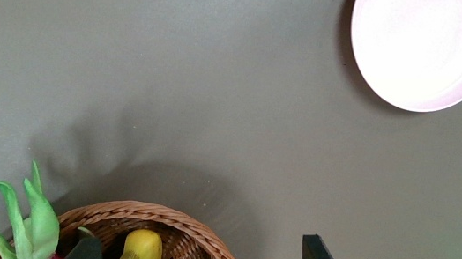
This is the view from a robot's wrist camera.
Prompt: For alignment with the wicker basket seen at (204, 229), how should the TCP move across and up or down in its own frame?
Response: left: 0.8 cm, then down: 6.9 cm

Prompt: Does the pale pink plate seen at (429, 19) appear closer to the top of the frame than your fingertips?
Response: yes

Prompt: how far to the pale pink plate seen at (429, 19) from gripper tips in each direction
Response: right: 25.4 cm, then up: 14.7 cm, then forward: 25.0 cm

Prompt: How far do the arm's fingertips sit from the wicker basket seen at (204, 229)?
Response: 17.9 cm

